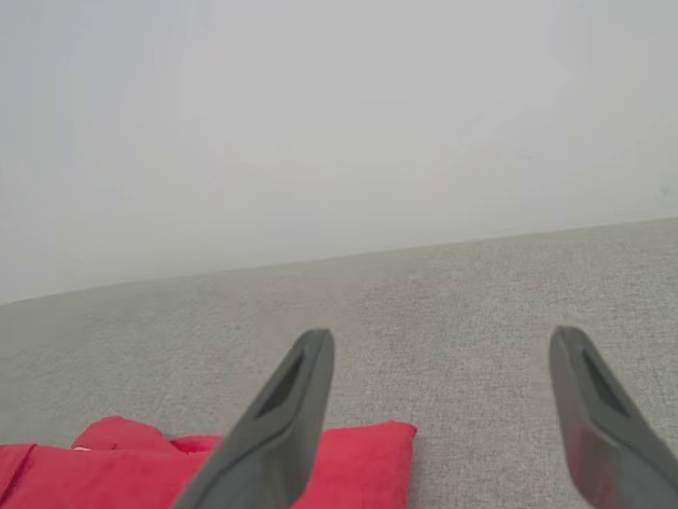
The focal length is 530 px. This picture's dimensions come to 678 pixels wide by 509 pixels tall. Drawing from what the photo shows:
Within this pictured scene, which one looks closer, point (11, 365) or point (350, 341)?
point (350, 341)

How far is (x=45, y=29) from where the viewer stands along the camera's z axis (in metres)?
0.653

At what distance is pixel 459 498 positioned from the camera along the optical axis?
0.239m

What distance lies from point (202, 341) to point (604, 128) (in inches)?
17.59

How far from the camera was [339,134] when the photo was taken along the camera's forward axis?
24.42 inches

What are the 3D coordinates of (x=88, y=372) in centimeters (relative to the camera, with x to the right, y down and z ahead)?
(-19.3, 9.3, 45.2)

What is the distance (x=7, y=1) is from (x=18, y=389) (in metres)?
0.447

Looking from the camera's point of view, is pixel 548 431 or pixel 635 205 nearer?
pixel 548 431

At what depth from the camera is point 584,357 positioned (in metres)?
0.090

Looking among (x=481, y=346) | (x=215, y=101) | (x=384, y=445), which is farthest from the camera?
(x=215, y=101)

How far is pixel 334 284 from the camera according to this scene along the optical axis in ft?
1.486

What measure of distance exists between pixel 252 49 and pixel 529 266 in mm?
393

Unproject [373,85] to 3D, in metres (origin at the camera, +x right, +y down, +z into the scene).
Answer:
(0.038, -0.184, 0.581)

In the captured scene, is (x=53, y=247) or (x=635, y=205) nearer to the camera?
(x=635, y=205)

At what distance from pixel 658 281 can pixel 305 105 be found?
0.424 meters

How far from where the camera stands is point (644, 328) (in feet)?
0.953

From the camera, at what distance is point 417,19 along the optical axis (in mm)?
531

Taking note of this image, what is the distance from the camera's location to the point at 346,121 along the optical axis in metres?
0.610

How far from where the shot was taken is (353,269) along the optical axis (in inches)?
18.38

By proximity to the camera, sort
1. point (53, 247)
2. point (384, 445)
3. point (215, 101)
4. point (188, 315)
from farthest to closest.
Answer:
point (53, 247) > point (215, 101) > point (188, 315) > point (384, 445)

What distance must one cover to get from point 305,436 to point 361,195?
0.572m

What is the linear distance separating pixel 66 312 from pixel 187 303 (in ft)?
0.545

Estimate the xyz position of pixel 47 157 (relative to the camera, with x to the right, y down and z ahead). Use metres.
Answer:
(-0.374, -0.126, 0.754)
